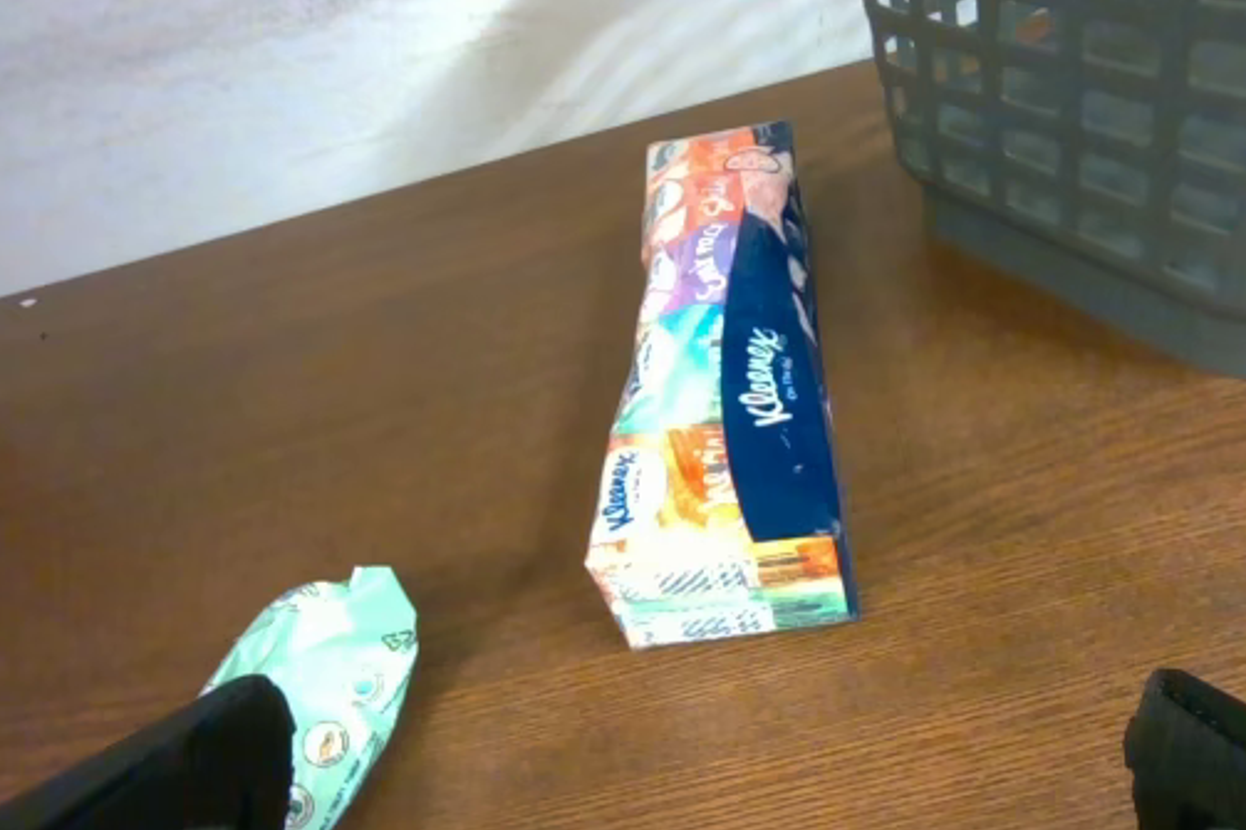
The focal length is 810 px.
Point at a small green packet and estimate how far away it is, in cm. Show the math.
Location: (328, 642)
Edge pixels: (231, 654), (378, 754)
Span in pixels = √((378 - 231)² + (754 - 654)²) = 178 px
Physical span ≈ 5.3 cm
Distance from the camera = focal length · physical span / span in pixels = 810 · 5.3 / 178 = 24.1 cm
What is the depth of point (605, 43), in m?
0.540
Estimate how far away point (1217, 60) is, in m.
0.220
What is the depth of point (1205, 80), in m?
0.224
